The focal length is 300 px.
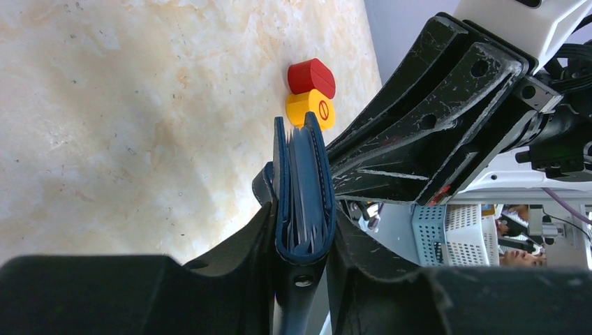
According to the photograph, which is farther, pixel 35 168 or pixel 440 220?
pixel 440 220

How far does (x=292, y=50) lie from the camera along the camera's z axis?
0.367 m

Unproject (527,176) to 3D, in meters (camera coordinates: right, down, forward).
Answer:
(0.310, 0.012, 0.409)

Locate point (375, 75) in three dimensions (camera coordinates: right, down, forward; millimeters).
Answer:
(162, -201, 652)

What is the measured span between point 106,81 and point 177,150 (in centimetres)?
6.4

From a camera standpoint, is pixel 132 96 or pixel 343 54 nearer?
pixel 132 96

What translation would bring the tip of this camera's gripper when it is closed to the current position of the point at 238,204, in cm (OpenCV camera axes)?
(-5.7, 1.5, 12.6)

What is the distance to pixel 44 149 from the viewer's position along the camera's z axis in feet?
0.509

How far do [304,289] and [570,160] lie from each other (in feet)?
0.797

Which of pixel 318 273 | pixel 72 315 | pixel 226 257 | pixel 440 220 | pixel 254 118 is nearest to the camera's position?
pixel 72 315

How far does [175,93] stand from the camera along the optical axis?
22.4 centimetres

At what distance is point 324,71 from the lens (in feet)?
1.200

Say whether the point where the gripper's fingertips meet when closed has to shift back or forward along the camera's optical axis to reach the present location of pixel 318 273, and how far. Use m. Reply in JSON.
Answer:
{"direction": "back", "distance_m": 0.051}

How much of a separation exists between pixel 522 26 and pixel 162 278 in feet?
0.611

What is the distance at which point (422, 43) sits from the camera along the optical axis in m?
0.162

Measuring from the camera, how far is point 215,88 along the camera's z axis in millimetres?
258

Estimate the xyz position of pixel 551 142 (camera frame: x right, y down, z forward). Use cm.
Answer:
(19.1, -1.9, 22.7)

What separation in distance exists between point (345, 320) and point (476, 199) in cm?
83.0

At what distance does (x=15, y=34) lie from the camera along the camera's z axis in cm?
14.9

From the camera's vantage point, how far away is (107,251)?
0.584 ft

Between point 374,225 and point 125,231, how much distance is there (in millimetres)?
448

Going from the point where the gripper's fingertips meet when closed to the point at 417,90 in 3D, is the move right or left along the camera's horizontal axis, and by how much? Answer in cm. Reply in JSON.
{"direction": "right", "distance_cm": 6.4}

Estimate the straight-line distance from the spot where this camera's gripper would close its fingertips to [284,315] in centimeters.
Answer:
5.0

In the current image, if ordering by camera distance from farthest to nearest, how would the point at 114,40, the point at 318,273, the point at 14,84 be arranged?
the point at 114,40, the point at 14,84, the point at 318,273

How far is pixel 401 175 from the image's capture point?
181 millimetres

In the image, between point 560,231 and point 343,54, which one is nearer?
point 343,54

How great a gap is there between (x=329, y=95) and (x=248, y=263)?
32.7 cm
